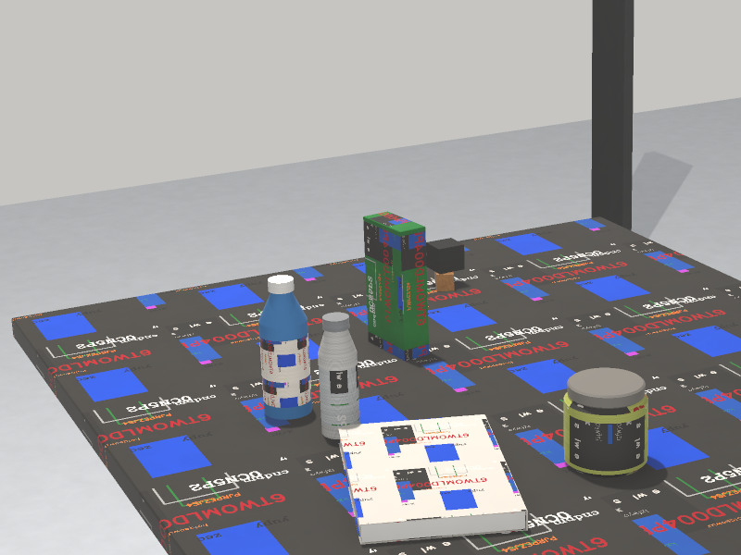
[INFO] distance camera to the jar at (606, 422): 5.6 feet
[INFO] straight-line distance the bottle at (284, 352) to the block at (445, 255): 1.6 feet
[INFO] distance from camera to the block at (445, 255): 7.6 feet
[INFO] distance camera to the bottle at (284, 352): 6.2 feet
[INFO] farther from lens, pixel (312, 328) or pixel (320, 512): pixel (312, 328)
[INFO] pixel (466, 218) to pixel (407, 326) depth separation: 12.4 feet
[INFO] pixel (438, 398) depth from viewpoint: 6.4 feet
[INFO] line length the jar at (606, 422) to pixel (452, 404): 0.9 feet
